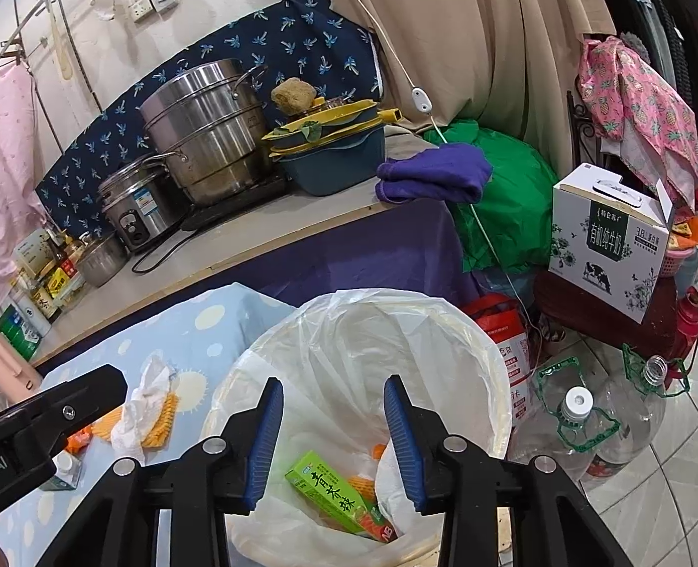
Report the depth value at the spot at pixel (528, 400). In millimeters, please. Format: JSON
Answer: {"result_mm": 694}
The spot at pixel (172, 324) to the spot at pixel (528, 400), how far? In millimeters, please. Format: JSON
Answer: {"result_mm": 845}
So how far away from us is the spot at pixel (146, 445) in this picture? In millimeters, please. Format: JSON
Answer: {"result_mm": 242}
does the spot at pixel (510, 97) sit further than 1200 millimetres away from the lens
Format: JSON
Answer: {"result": false}
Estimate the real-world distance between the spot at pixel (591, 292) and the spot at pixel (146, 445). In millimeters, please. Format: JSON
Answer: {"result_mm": 817}
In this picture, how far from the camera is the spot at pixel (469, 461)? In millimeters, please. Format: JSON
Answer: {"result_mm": 66}
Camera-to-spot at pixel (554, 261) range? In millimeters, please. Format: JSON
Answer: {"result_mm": 601}
